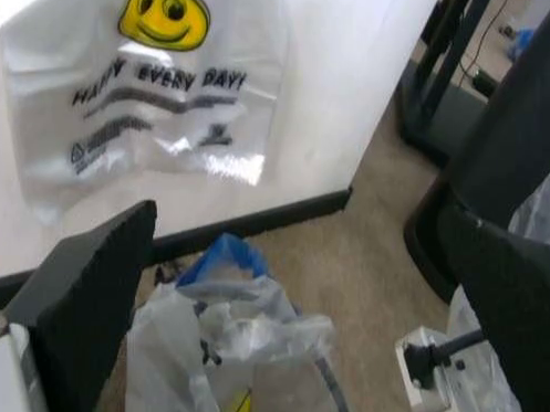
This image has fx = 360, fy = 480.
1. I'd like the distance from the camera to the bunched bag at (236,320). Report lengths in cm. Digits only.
33.3
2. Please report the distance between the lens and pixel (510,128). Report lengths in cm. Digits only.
67.1
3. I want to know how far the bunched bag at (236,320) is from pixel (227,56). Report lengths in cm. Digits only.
23.6
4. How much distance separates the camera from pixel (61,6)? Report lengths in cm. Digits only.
30.2
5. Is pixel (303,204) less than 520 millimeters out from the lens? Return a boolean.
false
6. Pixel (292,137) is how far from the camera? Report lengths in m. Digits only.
0.641
